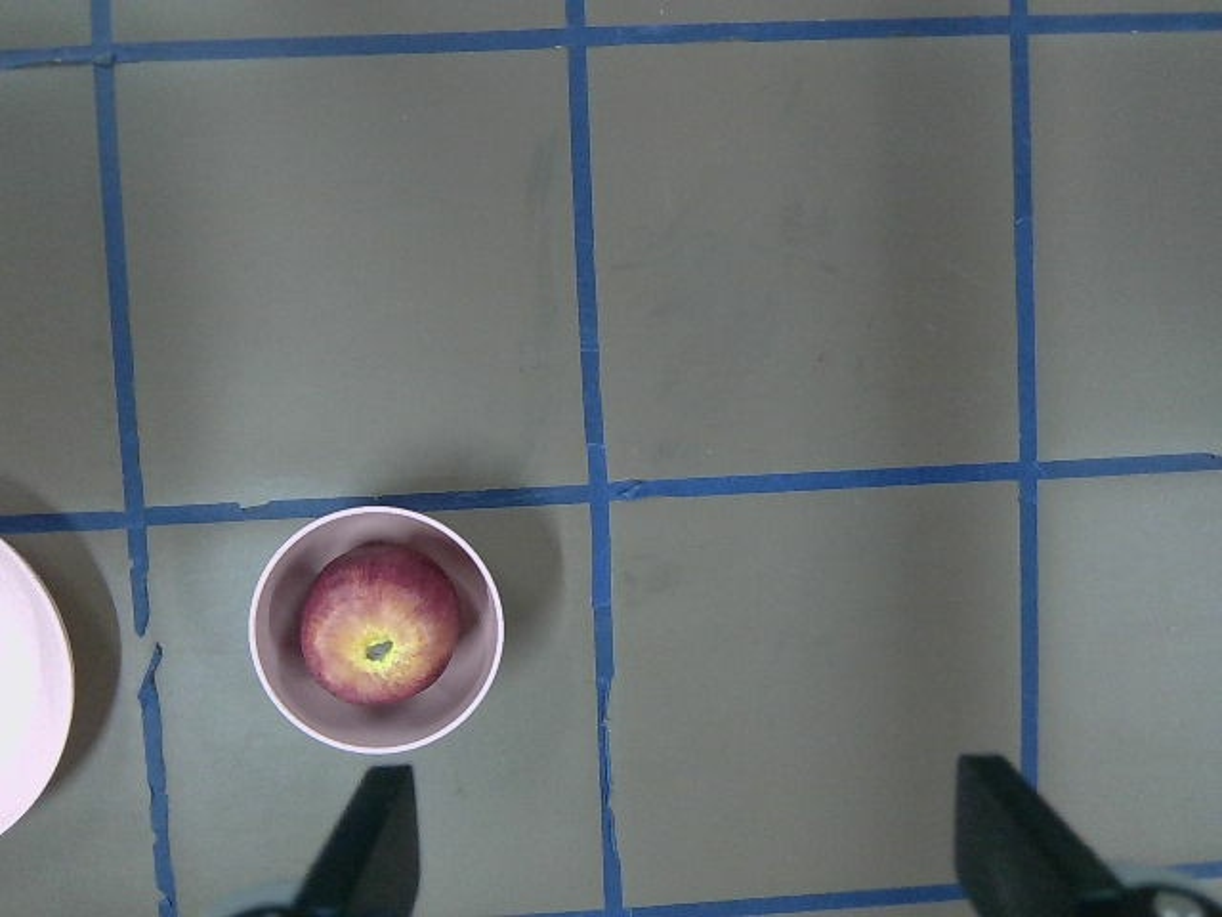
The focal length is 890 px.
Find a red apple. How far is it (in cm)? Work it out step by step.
Position in the image: (379, 612)
Endpoints: (379, 543), (379, 703)
Span in the image = 703 - 543 = 160 px
True span ~ 7.8 cm
Distance from the camera = focal length * true span / span in the image = 890 * 7.8 / 160 = 43.4 cm
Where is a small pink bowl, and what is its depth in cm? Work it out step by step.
Position in the image: (401, 726)
Endpoints: (249, 630), (503, 630)
Span in the image = 503 - 249 = 254 px
True span ~ 12.1 cm
Distance from the camera = focal length * true span / span in the image = 890 * 12.1 / 254 = 42.4 cm
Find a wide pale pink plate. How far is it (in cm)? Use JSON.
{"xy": [35, 660], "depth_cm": 46.4}
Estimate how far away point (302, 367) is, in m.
0.469
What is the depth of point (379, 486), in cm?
47.6
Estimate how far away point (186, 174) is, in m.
0.458
